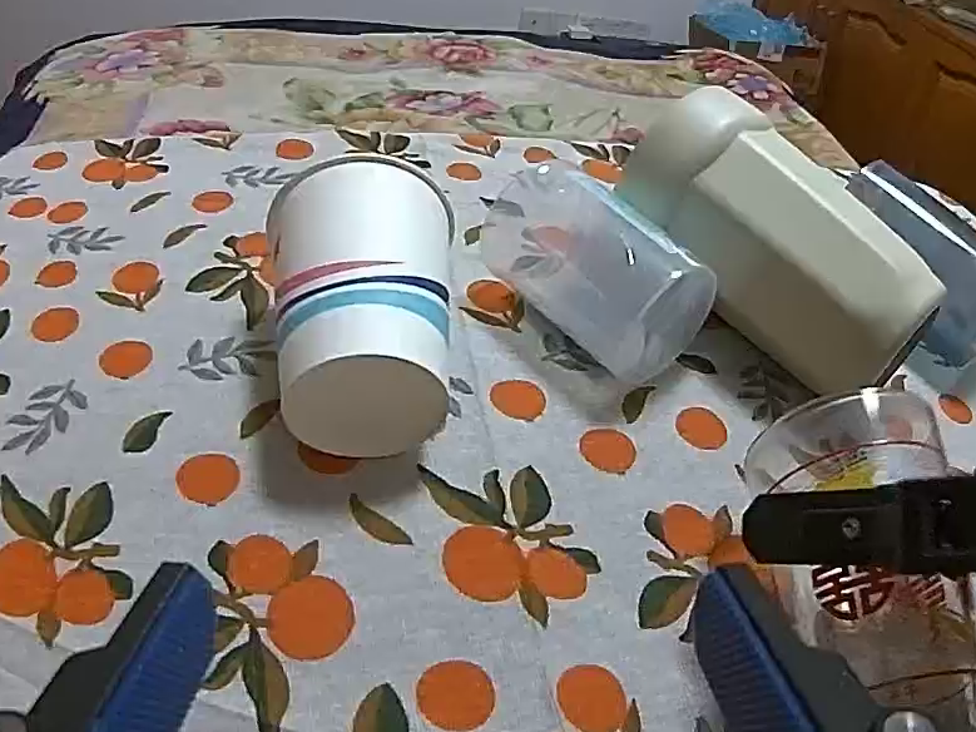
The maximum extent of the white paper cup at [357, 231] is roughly 103 millimetres.
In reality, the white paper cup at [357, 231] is 54 millimetres wide.
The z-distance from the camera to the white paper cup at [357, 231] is 241 millimetres.
